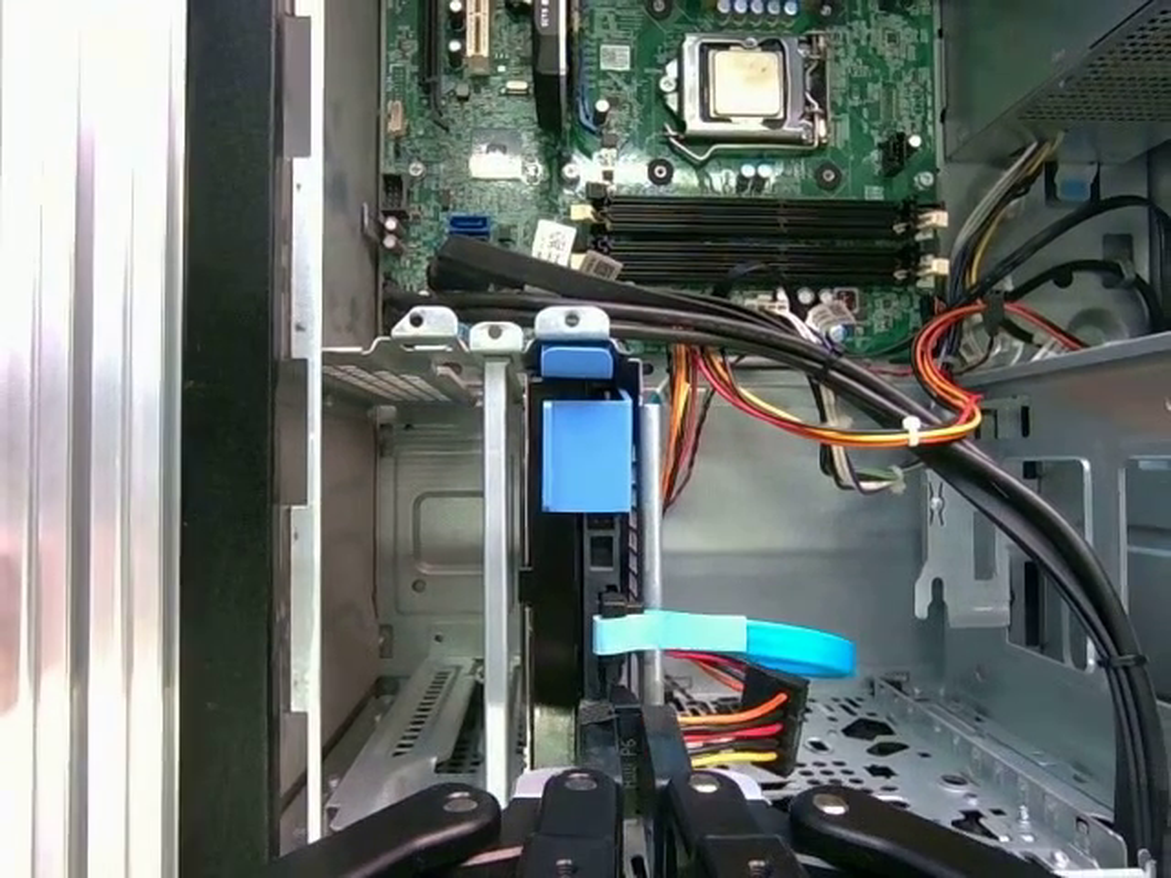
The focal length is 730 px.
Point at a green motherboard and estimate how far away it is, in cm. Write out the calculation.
Location: (469, 150)
Endpoints: (383, 144), (934, 144)
Apparent size = 934 - 383 = 551 px
Real size ≈ 24.5 cm
Depth = focal length × real size / apparent size = 730 × 24.5 / 551 = 32.5 cm
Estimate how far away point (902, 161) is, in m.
0.313
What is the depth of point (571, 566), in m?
0.172
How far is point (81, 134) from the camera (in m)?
0.319
